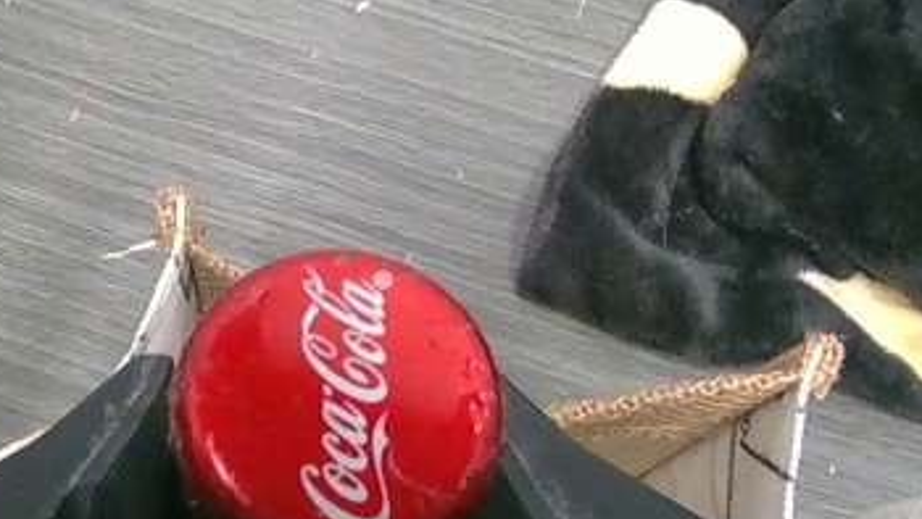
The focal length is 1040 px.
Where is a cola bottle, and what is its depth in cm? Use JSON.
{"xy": [335, 404], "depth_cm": 10.9}
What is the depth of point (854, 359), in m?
0.319
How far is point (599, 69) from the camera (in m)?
0.376
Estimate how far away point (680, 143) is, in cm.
35.4
